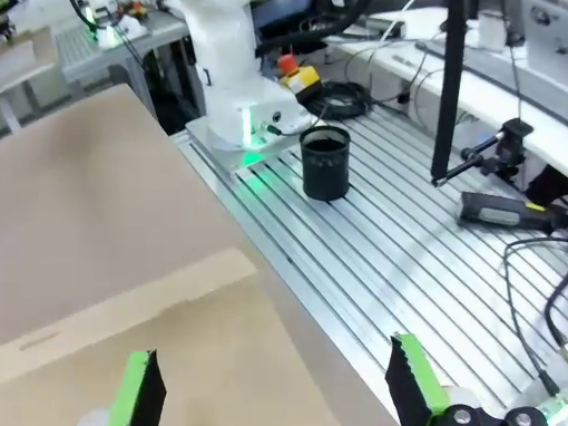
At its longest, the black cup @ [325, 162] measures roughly 13 cm.
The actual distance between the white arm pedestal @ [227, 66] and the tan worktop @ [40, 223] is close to 41 cm.
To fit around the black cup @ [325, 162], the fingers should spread 7 cm.
